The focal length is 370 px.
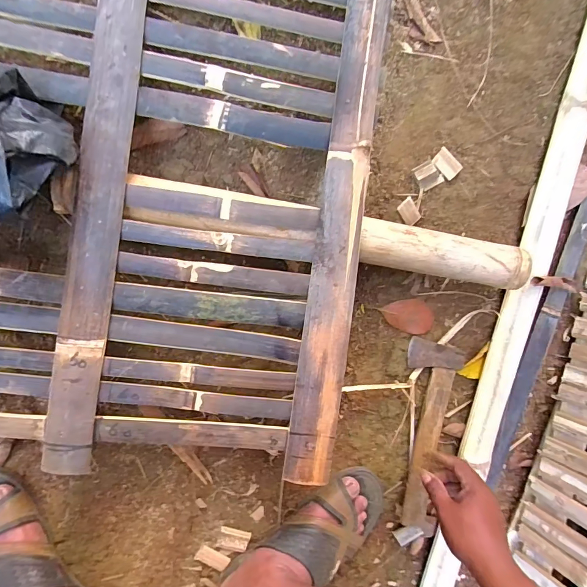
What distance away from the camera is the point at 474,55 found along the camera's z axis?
52.4cm

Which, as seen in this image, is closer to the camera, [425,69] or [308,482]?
[308,482]

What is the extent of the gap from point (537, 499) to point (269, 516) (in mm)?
408

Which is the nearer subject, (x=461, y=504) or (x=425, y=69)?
(x=461, y=504)

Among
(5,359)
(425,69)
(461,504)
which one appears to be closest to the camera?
(5,359)

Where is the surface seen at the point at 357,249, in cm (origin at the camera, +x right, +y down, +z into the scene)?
(7.6, -5.2, 44.2)

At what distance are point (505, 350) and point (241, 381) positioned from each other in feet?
1.325

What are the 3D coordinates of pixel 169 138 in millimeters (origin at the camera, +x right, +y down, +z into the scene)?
(-160, -200, 477)

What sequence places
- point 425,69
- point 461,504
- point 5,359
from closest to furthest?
point 5,359
point 461,504
point 425,69

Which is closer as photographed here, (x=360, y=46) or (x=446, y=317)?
(x=360, y=46)

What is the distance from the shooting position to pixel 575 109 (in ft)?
1.731

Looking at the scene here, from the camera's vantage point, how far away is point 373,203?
526 mm

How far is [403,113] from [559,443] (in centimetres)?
53.7

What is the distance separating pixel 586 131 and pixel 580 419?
41.8 centimetres

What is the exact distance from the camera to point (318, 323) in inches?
17.03

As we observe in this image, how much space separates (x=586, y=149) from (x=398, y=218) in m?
0.301

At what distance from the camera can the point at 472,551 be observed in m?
0.422

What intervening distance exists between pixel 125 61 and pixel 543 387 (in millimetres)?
726

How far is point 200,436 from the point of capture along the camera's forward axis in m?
0.432

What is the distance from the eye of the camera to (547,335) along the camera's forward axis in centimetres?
55.7

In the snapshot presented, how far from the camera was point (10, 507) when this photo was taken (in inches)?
17.58

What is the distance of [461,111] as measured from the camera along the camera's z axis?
0.526 m

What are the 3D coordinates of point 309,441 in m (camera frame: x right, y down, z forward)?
(0.018, 0.172, 0.431)
